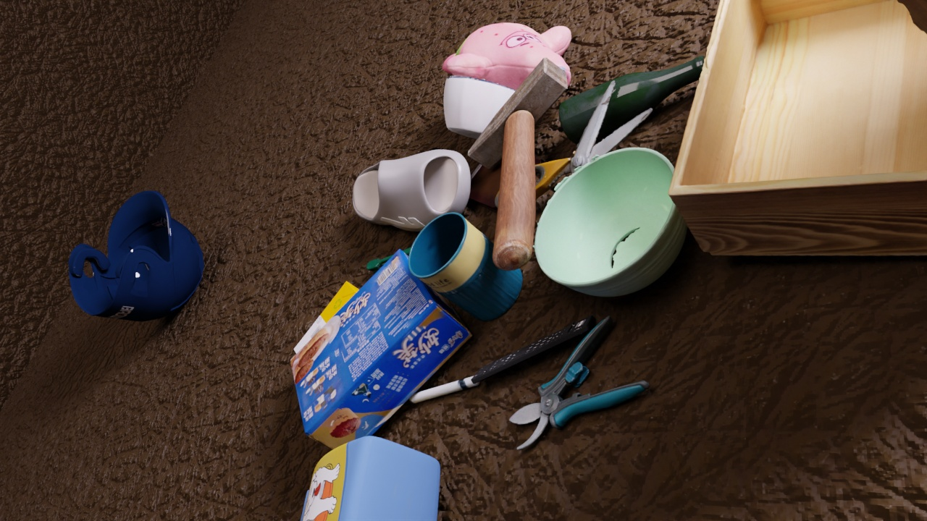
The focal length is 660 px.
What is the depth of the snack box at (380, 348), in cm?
79.1
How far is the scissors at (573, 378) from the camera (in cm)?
60.2
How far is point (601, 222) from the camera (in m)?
0.592
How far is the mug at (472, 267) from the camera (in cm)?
74.9
